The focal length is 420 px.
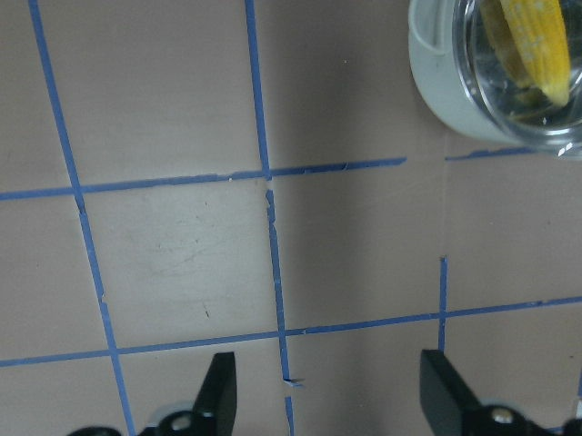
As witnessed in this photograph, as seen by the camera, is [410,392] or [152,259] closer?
[152,259]

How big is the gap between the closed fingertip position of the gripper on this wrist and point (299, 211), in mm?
408

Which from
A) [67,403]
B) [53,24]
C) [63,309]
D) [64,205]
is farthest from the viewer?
[67,403]

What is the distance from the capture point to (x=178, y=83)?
0.50m

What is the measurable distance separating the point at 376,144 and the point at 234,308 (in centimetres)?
29.8

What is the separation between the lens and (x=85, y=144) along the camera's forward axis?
0.51m

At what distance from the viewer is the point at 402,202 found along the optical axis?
57.1 cm

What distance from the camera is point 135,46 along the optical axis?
0.49 m

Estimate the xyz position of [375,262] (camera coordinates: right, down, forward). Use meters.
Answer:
(0.115, 0.060, 0.594)

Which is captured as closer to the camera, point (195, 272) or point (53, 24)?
point (53, 24)

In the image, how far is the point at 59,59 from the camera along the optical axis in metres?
0.48

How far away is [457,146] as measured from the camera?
555mm

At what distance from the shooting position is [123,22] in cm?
47.8

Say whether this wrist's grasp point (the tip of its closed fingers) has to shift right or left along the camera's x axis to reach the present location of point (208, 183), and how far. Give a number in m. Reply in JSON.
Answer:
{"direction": "left", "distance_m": 0.121}

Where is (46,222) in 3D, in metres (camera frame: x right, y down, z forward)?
(-0.315, 0.004, 0.538)

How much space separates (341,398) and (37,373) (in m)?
0.45

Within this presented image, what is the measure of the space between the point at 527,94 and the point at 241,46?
1.123 feet

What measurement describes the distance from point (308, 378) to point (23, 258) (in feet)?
1.42

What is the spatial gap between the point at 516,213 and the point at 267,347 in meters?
0.40

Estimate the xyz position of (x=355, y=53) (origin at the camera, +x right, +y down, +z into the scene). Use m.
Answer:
(0.074, -0.201, 0.510)

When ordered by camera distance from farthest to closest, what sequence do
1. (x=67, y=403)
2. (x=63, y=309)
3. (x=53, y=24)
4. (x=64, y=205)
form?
1. (x=67, y=403)
2. (x=63, y=309)
3. (x=64, y=205)
4. (x=53, y=24)

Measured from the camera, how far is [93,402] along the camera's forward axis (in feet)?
2.04

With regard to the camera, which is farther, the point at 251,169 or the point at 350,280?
the point at 350,280

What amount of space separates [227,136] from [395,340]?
38.5 centimetres

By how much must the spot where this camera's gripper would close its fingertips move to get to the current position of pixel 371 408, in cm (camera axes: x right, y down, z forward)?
(11.1, 24.2, 50.9)

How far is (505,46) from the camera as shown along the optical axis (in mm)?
483

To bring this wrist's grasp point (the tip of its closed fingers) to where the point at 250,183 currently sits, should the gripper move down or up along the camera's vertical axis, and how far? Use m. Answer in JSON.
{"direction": "up", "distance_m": 0.104}
